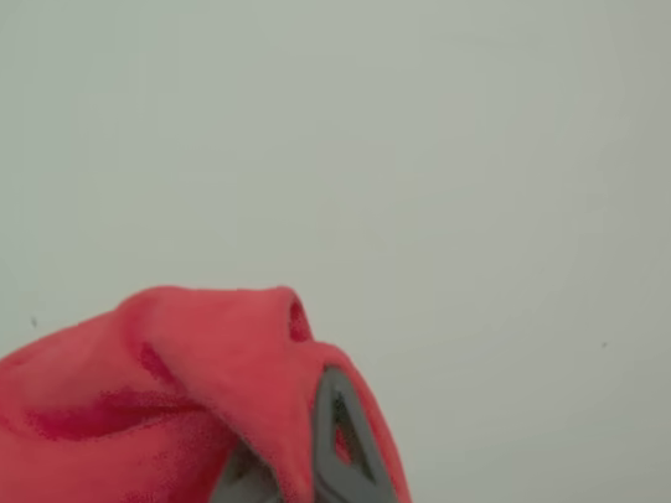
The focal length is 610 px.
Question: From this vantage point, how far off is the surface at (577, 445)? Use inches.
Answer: Approximately 23.2 in.

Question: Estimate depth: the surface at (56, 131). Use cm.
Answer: Approximately 47.5 cm.

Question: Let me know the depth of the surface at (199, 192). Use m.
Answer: Approximately 0.500 m.

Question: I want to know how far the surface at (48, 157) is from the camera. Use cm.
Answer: Approximately 47.4 cm.

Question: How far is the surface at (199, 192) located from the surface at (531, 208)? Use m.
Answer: Approximately 0.294 m.

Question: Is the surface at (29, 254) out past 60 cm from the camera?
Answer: No.

